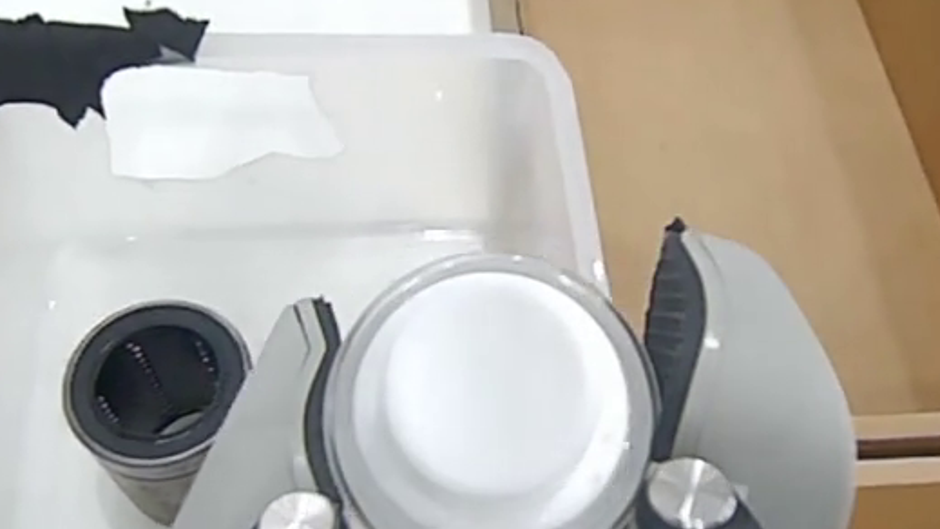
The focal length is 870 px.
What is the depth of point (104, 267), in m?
0.33
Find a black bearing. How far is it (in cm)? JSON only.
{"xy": [160, 403], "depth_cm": 29.0}
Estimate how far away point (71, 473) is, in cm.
29.6
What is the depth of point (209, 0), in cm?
40.7
